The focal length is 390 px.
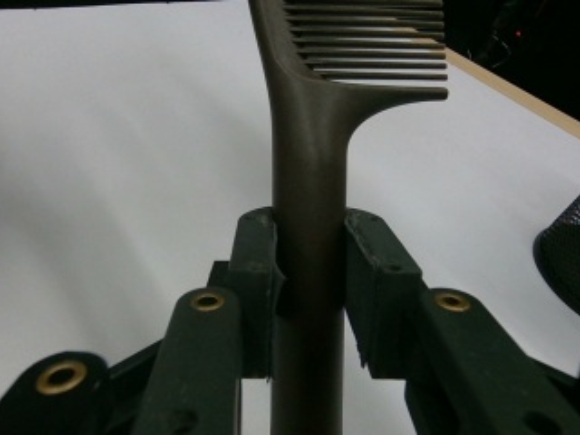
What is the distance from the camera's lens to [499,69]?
1887 millimetres

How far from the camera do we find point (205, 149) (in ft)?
0.842

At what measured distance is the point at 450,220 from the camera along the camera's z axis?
255mm

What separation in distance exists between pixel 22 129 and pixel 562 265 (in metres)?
0.330

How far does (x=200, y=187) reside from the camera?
232mm

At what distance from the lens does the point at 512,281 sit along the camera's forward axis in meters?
0.227

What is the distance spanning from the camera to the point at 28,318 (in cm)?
15.9

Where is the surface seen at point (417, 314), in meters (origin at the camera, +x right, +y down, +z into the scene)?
(0.022, 0.017, 0.069)

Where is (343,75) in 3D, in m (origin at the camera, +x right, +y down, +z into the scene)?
(0.012, -0.033, 0.091)

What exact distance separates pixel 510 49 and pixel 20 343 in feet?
7.115

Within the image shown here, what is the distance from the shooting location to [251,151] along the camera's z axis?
265 mm

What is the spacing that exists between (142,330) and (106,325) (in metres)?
0.015

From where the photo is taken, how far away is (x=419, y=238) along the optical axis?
23.8 cm

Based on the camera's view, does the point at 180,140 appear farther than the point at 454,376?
Yes

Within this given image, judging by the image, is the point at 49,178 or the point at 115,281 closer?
the point at 115,281

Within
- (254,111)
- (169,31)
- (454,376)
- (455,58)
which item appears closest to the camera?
(454,376)

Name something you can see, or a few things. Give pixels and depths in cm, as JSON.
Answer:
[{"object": "comb", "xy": [318, 136], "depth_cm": 8.6}]

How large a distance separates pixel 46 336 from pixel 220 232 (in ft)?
0.303
